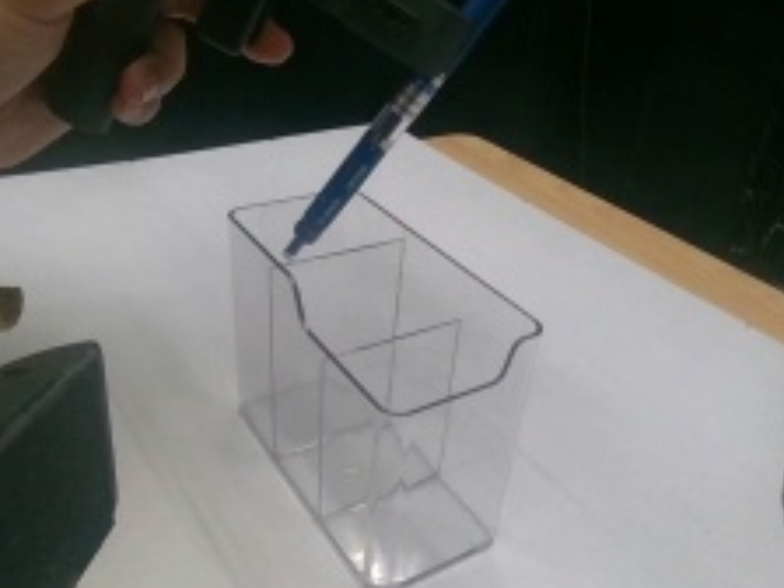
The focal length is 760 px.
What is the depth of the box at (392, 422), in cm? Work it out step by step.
True span: about 14.8 cm
Endpoints: (383, 211), (399, 585)
Span in the image = sqrt((399 - 383)^2 + (585 - 211)^2) = 374 px
Depth = focal length * true span / span in the image = 760 * 14.8 / 374 = 30.1 cm
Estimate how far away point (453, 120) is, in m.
1.447
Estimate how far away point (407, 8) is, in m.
0.256
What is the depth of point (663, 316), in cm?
45.9
